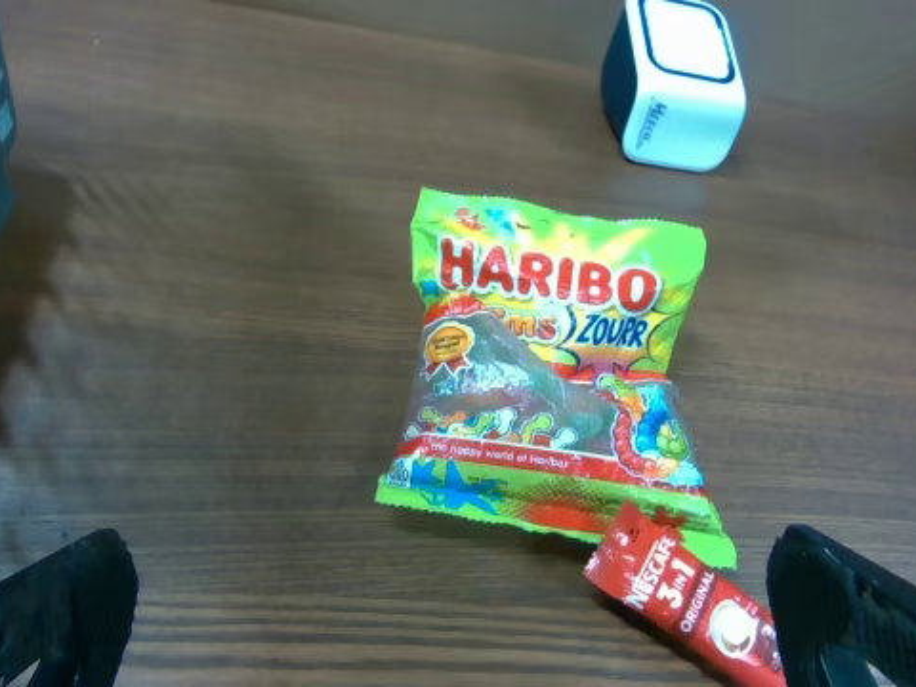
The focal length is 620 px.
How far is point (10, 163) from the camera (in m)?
0.332
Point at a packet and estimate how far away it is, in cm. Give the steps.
Position in the image: (642, 569)
Opposite edges: (674, 637), (719, 574)
Size in pixels = √((719 - 674)² + (637 - 574)²) = 77 px
Actual size ≈ 2.7 cm
Distance = focal length × actual size / size in pixels = 620 × 2.7 / 77 = 21.7 cm
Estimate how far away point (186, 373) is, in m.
0.266
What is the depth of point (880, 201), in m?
0.519
